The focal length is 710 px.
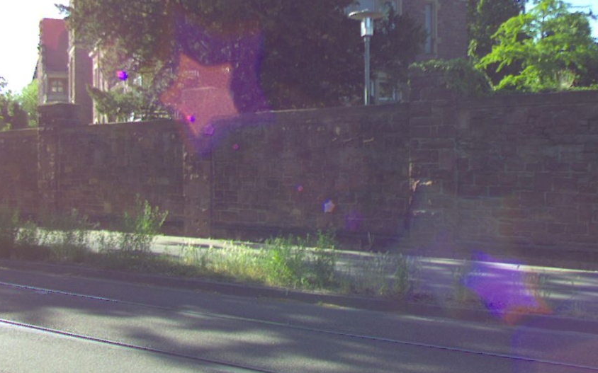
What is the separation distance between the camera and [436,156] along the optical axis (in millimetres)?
10482

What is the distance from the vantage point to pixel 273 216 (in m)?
12.4

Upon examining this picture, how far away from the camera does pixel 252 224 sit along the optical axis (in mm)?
12707

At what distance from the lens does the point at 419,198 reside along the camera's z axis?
10.7 m

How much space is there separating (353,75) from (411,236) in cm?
1151

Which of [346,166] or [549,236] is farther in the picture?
[346,166]

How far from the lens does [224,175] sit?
42.8 ft

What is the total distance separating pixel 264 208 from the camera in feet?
41.0

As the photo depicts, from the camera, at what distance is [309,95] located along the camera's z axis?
1991 centimetres

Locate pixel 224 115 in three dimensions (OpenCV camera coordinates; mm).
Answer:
(-1424, -1336, 13425)

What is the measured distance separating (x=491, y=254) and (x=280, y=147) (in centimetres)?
402

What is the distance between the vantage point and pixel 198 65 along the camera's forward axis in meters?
20.4

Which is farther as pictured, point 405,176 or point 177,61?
point 177,61

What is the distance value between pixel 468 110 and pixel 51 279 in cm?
642

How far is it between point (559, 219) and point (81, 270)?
6.60 meters

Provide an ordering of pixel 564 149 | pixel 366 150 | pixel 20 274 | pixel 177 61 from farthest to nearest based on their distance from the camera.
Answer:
1. pixel 177 61
2. pixel 366 150
3. pixel 20 274
4. pixel 564 149

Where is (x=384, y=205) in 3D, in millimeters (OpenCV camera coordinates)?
(1320, 283, 11129)

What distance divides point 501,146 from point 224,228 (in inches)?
209

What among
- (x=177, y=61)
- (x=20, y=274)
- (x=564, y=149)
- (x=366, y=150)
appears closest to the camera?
(x=564, y=149)

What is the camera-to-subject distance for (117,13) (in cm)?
1758

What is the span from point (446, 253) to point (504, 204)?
110 cm

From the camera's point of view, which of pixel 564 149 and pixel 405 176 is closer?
pixel 564 149

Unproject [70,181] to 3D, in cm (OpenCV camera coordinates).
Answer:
(-517, -11, 1572)
